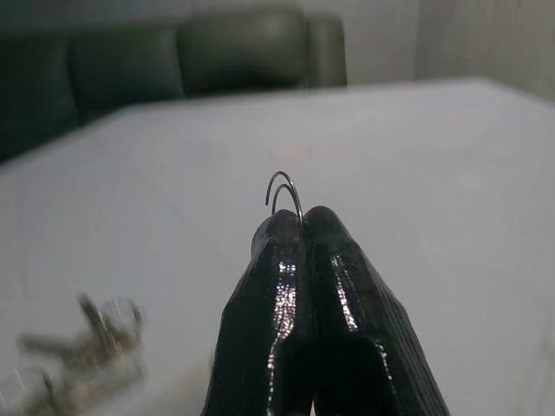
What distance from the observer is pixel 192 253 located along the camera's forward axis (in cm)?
23.6

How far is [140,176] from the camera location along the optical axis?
38.2 centimetres

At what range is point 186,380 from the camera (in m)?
0.149

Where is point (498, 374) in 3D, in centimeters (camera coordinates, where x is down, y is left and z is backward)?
(6.6, -8.6, -13.6)

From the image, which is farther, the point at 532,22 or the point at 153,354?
the point at 532,22

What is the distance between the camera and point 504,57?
1000mm

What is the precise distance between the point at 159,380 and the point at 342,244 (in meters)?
0.119

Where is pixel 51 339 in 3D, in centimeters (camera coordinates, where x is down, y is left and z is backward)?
(6.7, 10.9, -17.3)

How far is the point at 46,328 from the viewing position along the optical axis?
180 millimetres

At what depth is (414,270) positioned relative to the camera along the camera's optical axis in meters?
0.200

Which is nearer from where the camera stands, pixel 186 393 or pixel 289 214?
pixel 289 214

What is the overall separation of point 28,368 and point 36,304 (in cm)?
5.0

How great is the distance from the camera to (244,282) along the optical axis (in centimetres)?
7.0

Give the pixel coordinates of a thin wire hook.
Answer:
(284, 192)

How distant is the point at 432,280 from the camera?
0.625ft

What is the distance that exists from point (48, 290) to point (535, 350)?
0.251 meters

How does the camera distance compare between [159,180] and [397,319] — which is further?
[159,180]
